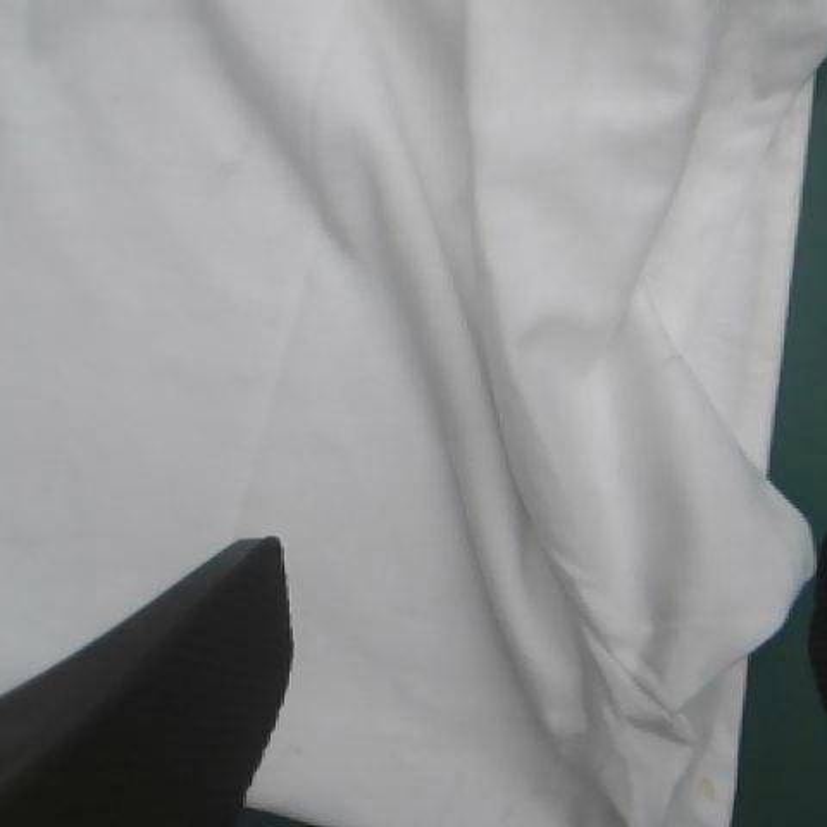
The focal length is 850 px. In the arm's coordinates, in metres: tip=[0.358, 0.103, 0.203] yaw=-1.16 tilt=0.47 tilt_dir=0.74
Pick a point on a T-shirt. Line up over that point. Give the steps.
T-shirt: pixel (245, 259)
Where the gripper would land: (595, 535)
Gap right in the picture: about -0.109 m
Gap up in the picture: about 0.075 m
Picture right, in the arm's axes = (cos(yaw), sin(yaw)) = (cos(-1.16), sin(-1.16)) = (0.399, -0.917)
Picture up, in the arm's axes = (-sin(yaw), cos(yaw)) = (0.917, 0.399)
Move = gap right * picture right + gap up * picture up = -0.109 * (0.399, -0.917) + 0.075 * (0.917, 0.399) = (0.025, 0.130) m
Target = tip + move = (0.358, 0.103) + (0.025, 0.130) = (0.383, 0.233) m
Distance to move = sqrt(0.025^2 + 0.130^2) = 0.132 m
Lined up before the move (within 0.02 m)? 0.132 >= 0.02, so no
